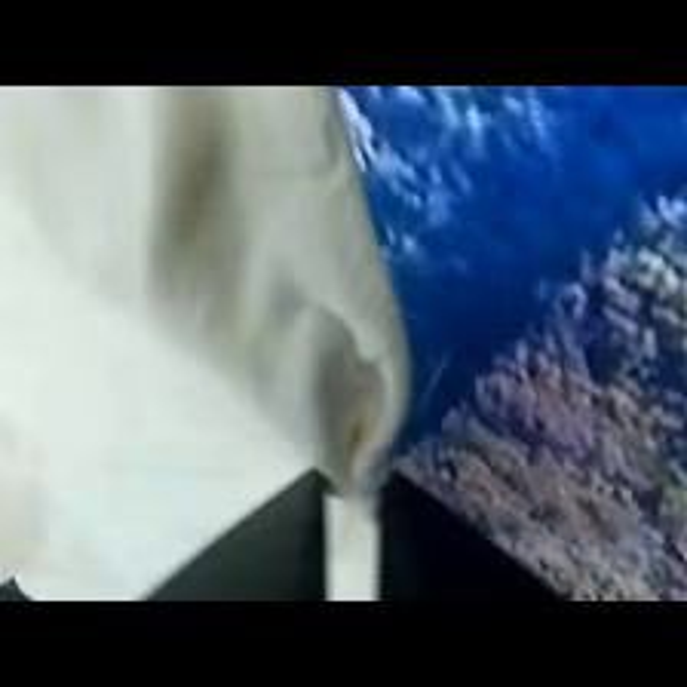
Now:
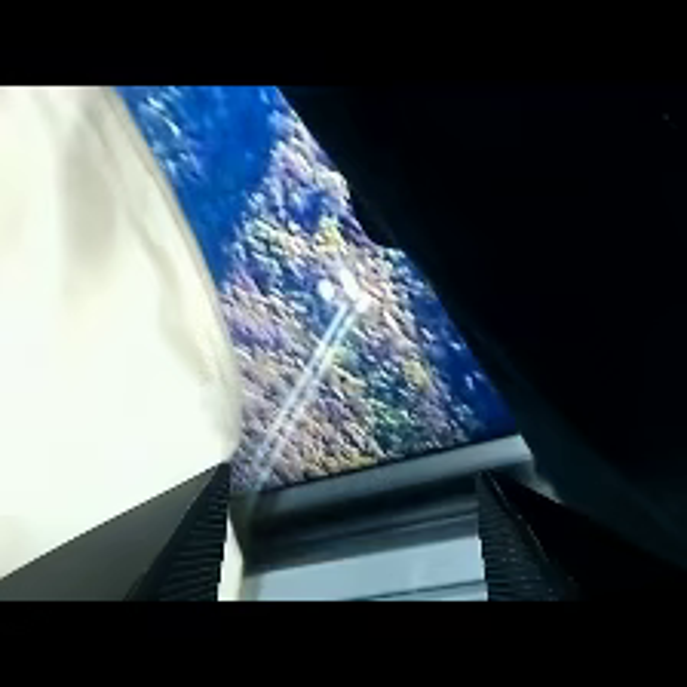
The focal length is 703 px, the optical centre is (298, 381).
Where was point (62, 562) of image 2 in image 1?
on the gripper
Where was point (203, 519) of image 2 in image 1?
on the gripper
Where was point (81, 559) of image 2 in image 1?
on the gripper
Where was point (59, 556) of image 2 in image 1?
on the gripper
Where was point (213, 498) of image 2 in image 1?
on the gripper
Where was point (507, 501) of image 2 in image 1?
on the gripper
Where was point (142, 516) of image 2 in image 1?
on the gripper
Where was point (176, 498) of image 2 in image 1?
on the gripper
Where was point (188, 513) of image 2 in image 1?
on the gripper
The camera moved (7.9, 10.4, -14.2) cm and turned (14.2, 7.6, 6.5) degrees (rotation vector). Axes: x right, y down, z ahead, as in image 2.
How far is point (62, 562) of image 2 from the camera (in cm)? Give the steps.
In image 1: it moves with the camera, so can't triangulate
Estimated depth ≈ 11.1 cm
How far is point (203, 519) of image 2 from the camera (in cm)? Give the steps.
In image 1: it moves with the camera, so can't triangulate
Estimated depth ≈ 14.6 cm
